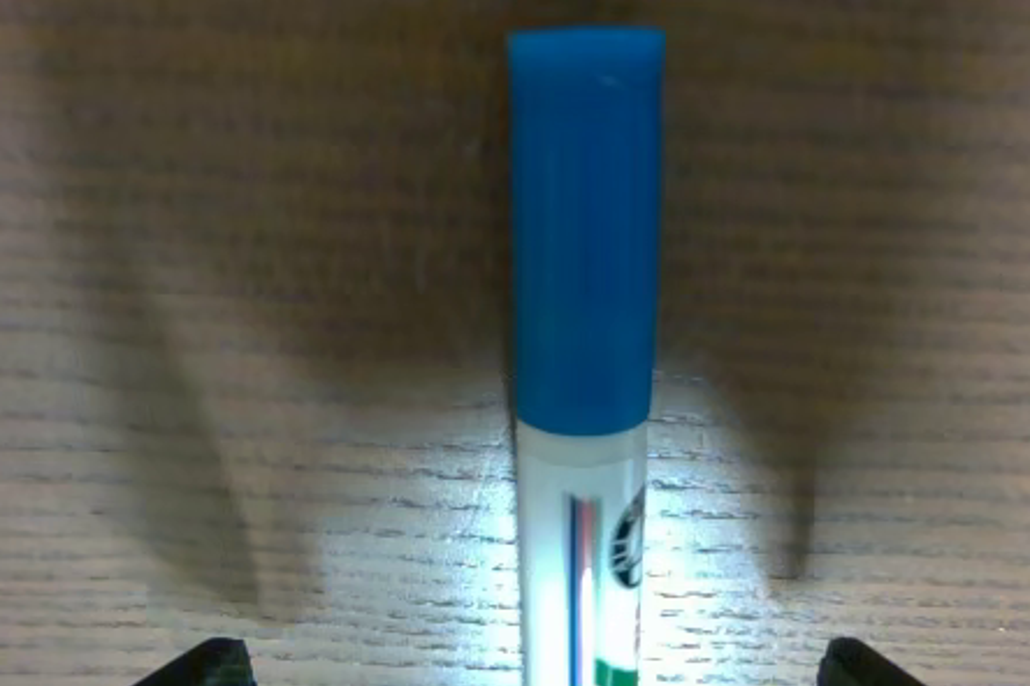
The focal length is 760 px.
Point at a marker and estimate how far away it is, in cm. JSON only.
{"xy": [588, 70], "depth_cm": 6.8}
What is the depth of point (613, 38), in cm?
7.0
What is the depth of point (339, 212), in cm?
8.2
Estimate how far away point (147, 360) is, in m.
0.088
